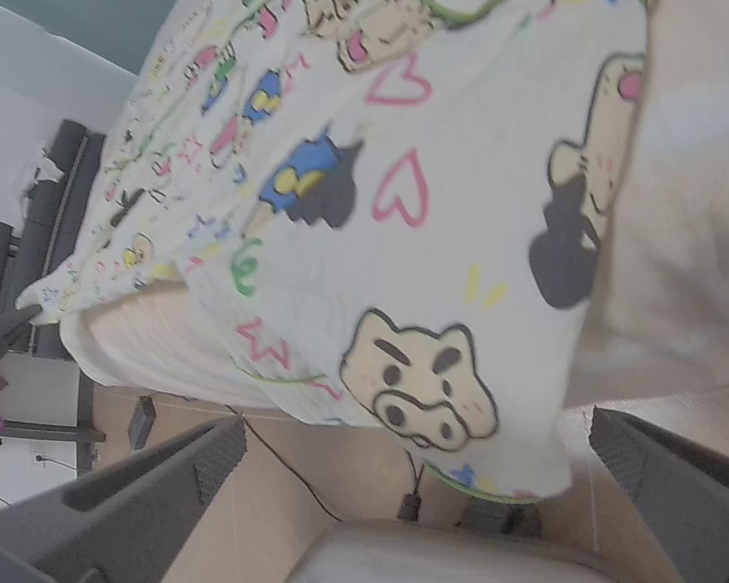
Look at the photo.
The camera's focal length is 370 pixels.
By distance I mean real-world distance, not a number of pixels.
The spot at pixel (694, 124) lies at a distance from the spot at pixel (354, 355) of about 11.1 centimeters.
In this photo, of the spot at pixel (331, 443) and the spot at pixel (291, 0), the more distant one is the spot at pixel (331, 443).
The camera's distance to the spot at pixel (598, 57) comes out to 7.3 centimeters.
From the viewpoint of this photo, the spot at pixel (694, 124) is 6.1 centimeters away.
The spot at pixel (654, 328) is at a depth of 8.3 centimeters.
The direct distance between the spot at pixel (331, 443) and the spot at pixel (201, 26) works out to 71.5 centimeters.
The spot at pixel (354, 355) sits 11.3 centimeters from the camera.
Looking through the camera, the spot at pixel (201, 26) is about 37.0 centimeters away.
